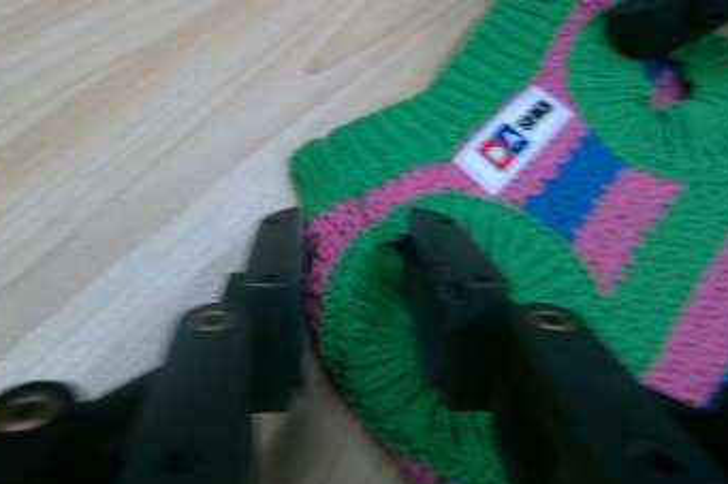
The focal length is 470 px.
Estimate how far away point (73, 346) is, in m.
0.102
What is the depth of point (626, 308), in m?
0.101
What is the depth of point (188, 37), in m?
0.141
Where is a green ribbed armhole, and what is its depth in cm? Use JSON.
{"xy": [406, 137], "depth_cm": 11.3}
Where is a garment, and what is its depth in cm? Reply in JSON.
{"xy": [590, 154], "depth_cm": 12.5}
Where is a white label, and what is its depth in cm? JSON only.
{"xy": [494, 156], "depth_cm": 12.1}
